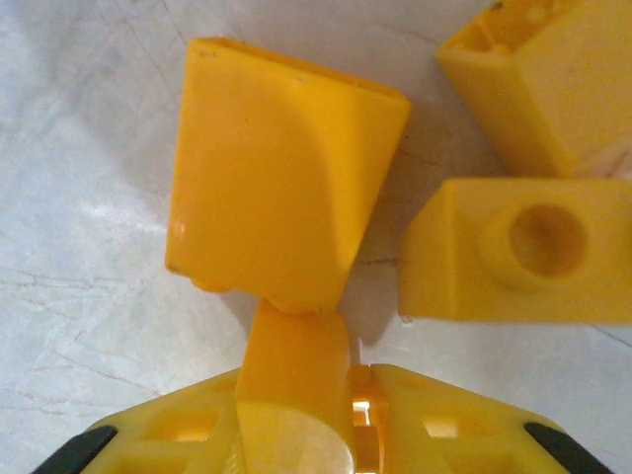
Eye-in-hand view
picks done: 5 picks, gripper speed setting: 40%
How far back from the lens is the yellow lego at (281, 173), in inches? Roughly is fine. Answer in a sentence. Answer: In this image, the depth of the yellow lego at (281, 173) is roughly 2 in.
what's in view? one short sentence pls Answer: Several yellow toy blocks on a scuffed pale surface, with a yellow gripper at the bottom edge.
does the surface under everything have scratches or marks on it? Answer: Yes, it's scratched.
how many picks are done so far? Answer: 5 picks
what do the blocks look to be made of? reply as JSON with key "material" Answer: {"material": "plastic"}
